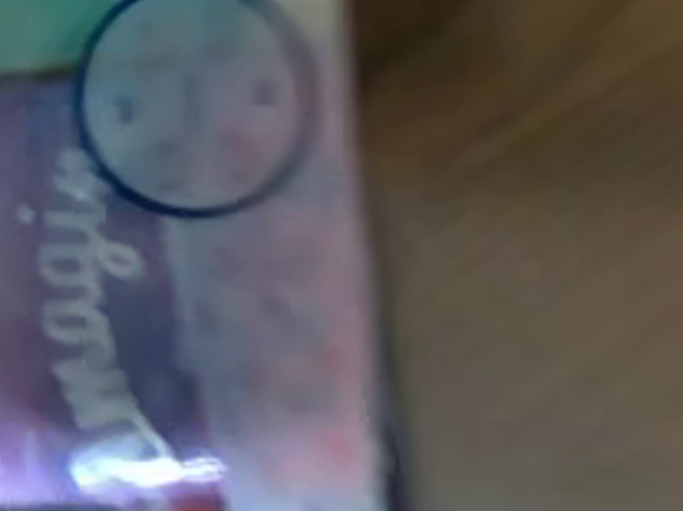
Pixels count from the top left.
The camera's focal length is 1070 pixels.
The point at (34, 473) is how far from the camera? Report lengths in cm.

12.4

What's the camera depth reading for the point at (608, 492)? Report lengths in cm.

18.7

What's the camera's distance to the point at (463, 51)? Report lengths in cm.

18.4

